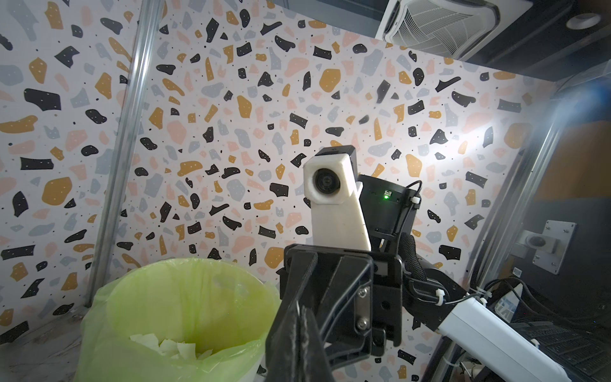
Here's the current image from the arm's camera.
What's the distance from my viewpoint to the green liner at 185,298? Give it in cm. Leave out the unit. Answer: 47.1
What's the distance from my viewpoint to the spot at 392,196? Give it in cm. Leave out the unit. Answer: 22.5
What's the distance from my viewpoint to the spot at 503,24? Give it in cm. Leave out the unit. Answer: 175.4
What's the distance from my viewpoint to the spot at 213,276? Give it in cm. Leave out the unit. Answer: 48.8
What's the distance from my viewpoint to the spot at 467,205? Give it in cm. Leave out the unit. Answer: 57.7
